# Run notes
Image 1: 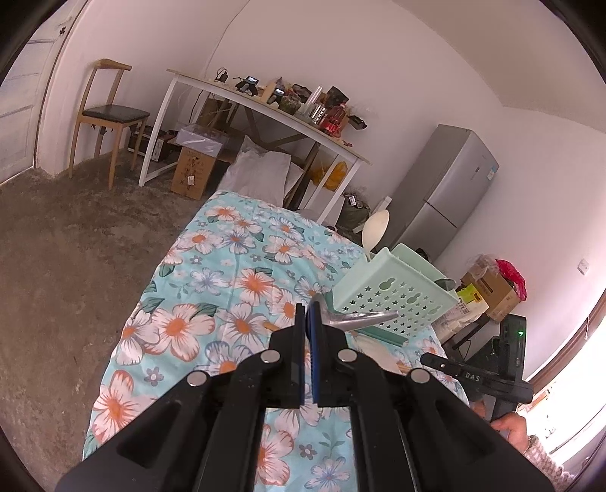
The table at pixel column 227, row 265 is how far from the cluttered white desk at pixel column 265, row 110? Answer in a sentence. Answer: That's roughly 94.5 cm.
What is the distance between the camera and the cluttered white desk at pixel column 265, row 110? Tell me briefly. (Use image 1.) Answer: 93.2 cm or so.
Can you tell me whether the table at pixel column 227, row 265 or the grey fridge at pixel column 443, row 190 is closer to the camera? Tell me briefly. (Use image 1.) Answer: The table.
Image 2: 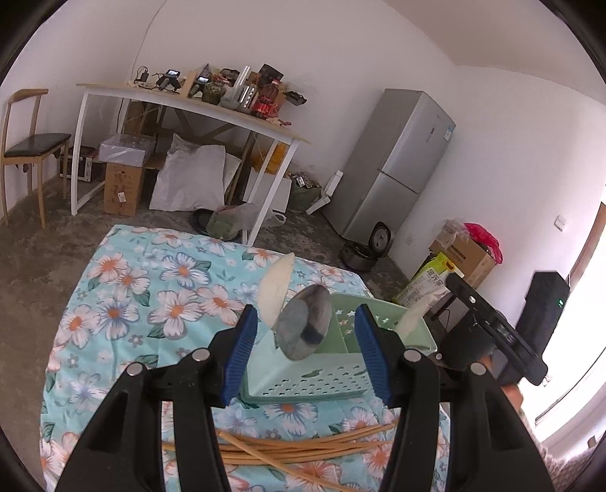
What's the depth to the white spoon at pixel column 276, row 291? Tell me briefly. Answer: Somewhere near 15.6 cm.
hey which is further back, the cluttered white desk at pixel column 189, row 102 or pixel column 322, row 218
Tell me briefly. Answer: Pixel column 322, row 218.
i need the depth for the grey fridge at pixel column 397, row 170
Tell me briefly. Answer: Close to 176.4 cm.
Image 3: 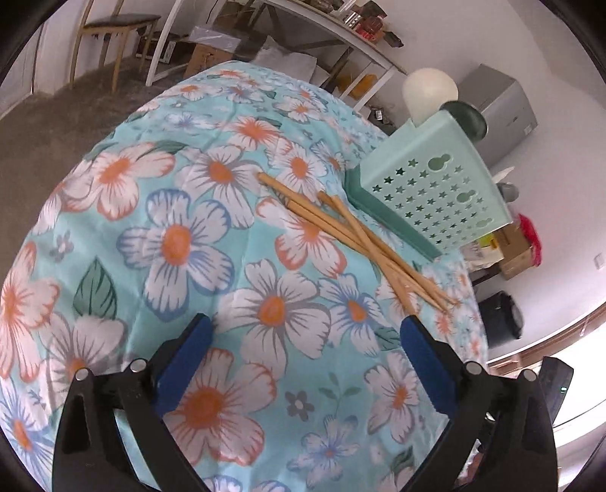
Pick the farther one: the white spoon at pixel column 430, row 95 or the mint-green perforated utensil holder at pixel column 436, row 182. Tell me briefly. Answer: the mint-green perforated utensil holder
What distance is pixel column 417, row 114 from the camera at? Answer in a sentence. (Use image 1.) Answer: It's about 184.0 cm away.
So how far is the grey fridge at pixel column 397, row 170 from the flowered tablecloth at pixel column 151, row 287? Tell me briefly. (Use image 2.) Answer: roughly 196.2 cm
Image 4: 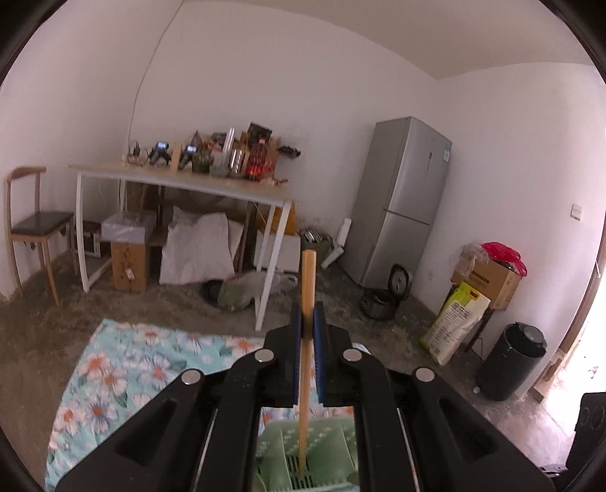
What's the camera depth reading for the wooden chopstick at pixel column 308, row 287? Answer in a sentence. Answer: I'd estimate 11.1 cm.
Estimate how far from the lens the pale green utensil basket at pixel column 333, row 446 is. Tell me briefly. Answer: Roughly 15.5 cm from the viewpoint.
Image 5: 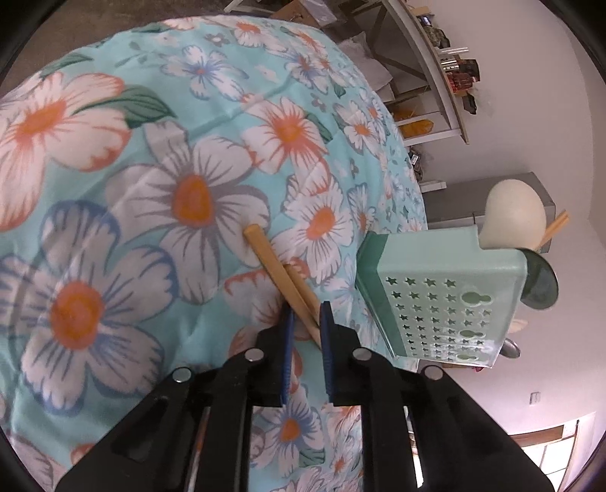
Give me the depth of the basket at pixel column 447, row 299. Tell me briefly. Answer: Somewhere near 15.4 cm.
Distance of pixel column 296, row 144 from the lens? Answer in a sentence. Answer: I'd say 11.3 cm.
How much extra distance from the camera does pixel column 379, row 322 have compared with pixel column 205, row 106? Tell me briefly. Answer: 13.9 cm more distance.
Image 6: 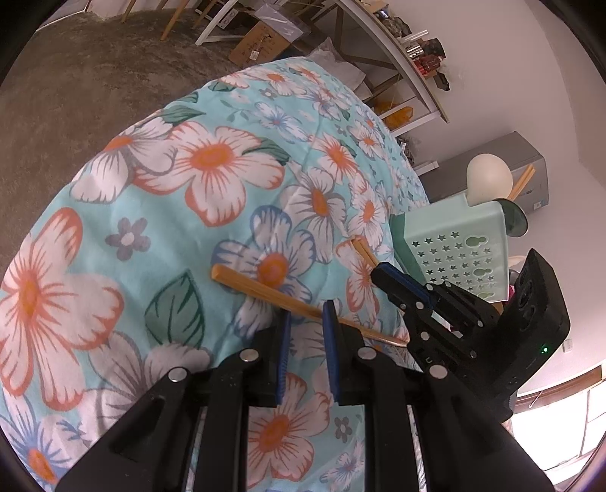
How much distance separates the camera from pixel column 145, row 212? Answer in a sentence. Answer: Its depth is about 7.3 cm.
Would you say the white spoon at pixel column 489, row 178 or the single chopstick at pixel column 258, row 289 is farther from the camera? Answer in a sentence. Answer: The farther one is the white spoon.
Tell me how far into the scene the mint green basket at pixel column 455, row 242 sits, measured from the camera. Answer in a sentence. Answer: It's about 21.1 cm away.
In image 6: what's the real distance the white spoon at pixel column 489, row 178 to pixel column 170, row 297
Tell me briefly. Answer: Approximately 27.4 cm.
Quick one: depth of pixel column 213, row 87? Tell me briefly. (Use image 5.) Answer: Approximately 8.0 cm.
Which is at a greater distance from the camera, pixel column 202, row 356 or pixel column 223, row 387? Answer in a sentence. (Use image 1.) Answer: Pixel column 202, row 356 is the more distant one.
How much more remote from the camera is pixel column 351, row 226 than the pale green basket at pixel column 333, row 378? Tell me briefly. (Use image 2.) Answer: About 179.5 cm.
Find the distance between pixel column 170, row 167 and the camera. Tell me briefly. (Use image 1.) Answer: 137.8 cm from the camera.
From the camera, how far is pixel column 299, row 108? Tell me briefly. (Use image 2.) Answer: Maybe 176.9 cm.
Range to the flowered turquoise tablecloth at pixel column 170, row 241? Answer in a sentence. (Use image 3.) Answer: The camera is 10.4 cm from the flowered turquoise tablecloth at pixel column 170, row 241.
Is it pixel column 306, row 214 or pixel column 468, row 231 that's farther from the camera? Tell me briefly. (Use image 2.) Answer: Pixel column 306, row 214, by depth.
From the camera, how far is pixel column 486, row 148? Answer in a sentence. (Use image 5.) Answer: I'd say 145.2 cm.
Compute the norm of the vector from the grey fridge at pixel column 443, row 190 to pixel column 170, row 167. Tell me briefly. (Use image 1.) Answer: Approximately 219.3 cm.
